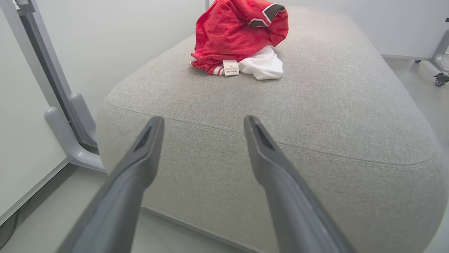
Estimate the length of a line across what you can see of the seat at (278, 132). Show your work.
True span ≈ 50.7 cm
Edges: (98, 114), (439, 148)
Apparent span = √((439 − 98)² + (148 − 114)²) = 343 px
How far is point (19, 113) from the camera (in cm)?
47.9
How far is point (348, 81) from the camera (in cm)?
33.0
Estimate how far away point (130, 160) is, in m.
0.08
